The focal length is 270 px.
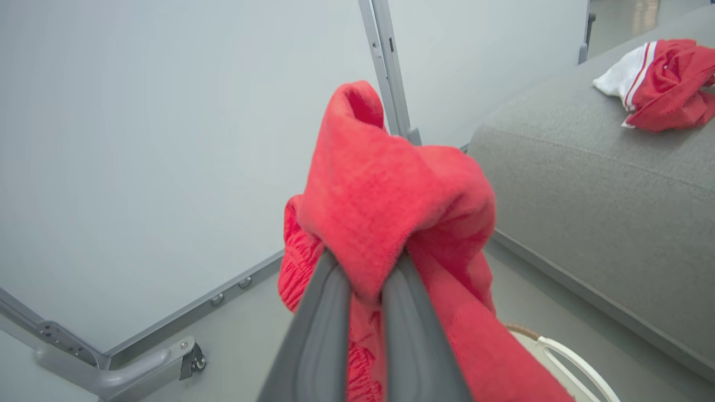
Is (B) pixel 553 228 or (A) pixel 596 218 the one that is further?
(B) pixel 553 228

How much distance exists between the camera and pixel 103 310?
601 millimetres

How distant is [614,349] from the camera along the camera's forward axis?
446 millimetres

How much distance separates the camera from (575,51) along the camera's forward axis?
1.115m

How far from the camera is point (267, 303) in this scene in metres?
0.738

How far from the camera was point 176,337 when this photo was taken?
2.353 ft

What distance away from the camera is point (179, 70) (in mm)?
521

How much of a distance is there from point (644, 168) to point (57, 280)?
40.85 inches

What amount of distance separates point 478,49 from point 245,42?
2.315 feet

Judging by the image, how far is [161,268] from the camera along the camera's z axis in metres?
0.636

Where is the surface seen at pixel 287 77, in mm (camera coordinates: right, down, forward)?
(-163, -267, 627)

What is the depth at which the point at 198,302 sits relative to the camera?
2.345 feet

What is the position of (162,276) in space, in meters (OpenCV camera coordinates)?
(-0.472, 0.201, 0.644)

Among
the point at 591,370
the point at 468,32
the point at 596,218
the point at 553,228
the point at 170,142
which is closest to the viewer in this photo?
the point at 591,370

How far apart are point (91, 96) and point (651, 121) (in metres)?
0.855

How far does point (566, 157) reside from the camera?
40.3 centimetres

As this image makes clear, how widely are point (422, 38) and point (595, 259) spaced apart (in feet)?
2.182

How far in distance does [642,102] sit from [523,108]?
0.187 metres

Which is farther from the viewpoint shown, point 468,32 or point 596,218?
point 468,32

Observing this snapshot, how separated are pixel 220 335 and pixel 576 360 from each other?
0.742 metres

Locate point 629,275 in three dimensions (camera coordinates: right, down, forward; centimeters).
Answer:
(37.6, 11.5, 36.3)

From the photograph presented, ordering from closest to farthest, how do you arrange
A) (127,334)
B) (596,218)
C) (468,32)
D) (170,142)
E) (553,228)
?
(596,218)
(553,228)
(170,142)
(127,334)
(468,32)

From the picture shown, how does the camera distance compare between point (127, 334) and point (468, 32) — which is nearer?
point (127, 334)
